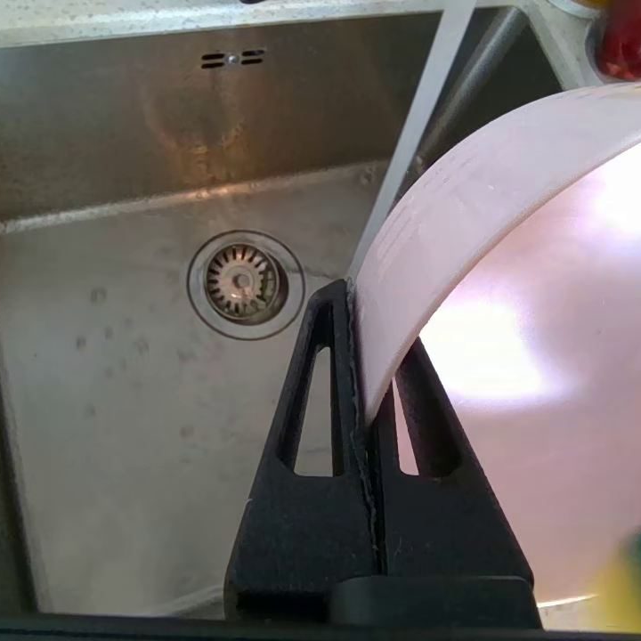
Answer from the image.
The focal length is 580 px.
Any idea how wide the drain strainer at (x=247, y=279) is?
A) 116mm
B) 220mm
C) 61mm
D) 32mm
A)
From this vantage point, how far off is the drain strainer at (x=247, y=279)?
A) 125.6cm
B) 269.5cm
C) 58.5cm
C)
